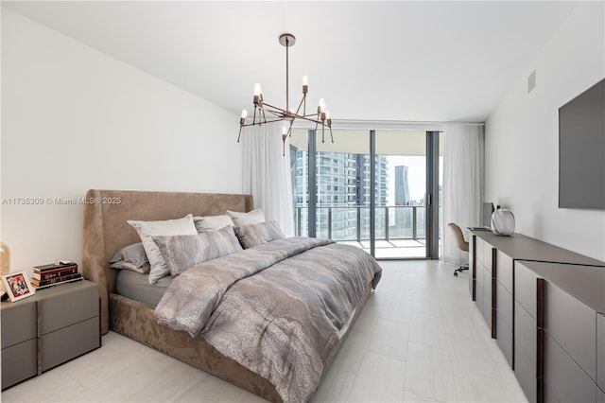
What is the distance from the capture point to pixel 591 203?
6.11 feet

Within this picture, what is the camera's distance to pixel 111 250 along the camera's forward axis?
8.50 ft

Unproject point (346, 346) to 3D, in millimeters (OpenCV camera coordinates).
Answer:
(364, 1203, 2281)

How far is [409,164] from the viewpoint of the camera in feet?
18.0

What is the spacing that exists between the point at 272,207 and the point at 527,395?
3.78m

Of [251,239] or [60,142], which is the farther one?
[251,239]

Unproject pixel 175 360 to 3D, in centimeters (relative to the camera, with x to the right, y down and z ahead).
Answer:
(-97, 122, 210)

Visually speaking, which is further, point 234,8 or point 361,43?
point 361,43

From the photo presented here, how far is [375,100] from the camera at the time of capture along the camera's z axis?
3.88m

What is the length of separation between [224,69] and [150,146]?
1.20 m

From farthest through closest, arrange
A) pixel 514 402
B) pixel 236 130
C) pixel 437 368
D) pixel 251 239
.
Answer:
pixel 236 130
pixel 251 239
pixel 437 368
pixel 514 402

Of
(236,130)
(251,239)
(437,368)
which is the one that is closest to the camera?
(437,368)

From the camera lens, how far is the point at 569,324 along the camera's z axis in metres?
1.26

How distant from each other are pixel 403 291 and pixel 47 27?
4.47 m

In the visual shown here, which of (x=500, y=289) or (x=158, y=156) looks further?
(x=158, y=156)

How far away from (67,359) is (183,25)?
2.74 metres

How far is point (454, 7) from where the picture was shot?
77.9 inches

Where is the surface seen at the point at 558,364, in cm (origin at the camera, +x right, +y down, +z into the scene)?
(126, 81, 136)

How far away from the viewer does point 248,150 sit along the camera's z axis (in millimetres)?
4773

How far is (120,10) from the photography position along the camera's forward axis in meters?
2.05

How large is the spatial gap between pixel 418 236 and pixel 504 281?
375cm

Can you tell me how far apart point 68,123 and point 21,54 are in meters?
0.54

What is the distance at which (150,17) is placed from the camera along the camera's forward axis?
2125 millimetres
